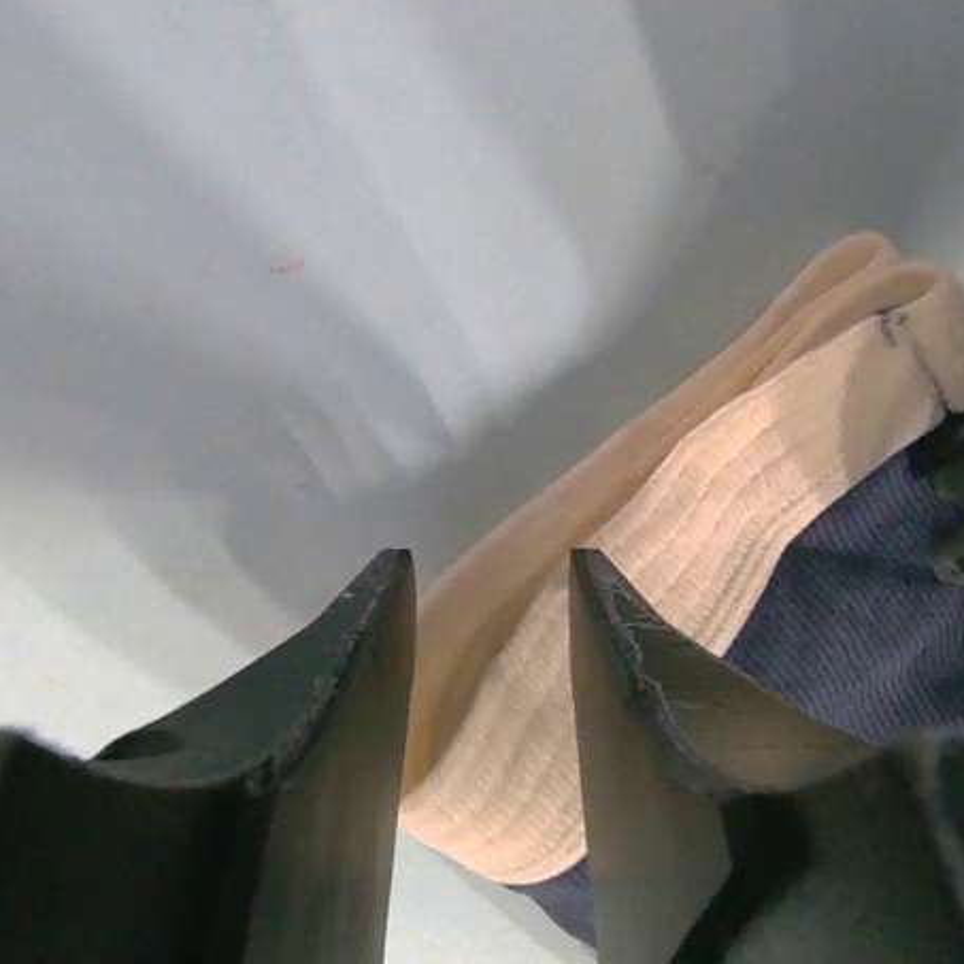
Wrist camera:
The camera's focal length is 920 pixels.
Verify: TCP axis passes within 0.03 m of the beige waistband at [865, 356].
nope

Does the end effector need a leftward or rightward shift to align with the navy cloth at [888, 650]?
The answer is right.

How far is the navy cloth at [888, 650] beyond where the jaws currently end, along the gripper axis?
0.3 in.

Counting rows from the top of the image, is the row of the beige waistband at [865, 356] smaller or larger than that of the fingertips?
The row number is smaller for the beige waistband at [865, 356].

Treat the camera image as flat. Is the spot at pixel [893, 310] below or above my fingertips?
The spot at pixel [893, 310] appears above the fingertips in the camera image.

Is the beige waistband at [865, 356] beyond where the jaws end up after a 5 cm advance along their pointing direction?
nope

